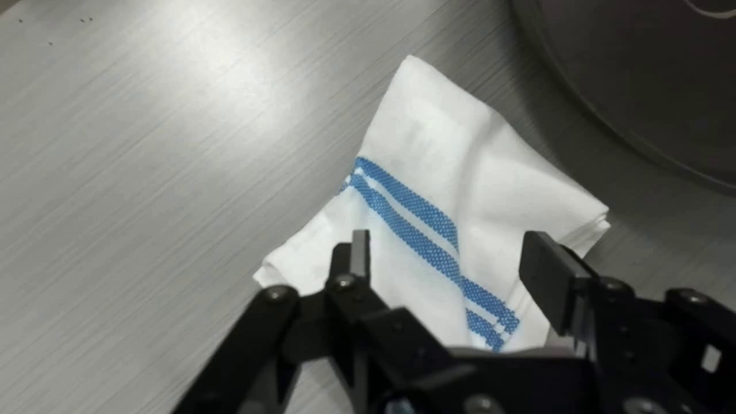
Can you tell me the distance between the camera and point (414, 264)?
23.8 cm

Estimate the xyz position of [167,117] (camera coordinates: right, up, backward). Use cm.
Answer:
(-12.1, 5.5, -25.4)

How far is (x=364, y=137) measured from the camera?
0.256 meters

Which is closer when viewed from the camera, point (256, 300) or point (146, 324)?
point (256, 300)

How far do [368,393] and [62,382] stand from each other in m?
0.230

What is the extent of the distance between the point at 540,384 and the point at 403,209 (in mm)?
157

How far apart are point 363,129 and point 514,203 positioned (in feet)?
0.324

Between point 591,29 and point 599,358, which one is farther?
point 591,29

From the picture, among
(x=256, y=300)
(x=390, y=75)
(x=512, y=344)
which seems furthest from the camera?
(x=390, y=75)

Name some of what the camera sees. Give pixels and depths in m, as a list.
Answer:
- folded white towel (413, 195): 0.239 m

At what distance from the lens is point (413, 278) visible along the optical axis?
237mm

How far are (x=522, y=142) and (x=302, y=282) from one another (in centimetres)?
15.1

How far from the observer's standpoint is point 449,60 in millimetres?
262

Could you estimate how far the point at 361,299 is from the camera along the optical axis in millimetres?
115

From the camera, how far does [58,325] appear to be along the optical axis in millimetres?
244

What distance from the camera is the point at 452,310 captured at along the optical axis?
0.769 feet

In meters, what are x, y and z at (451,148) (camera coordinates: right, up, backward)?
(0.046, 0.033, -0.235)

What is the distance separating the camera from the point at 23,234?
0.246 meters
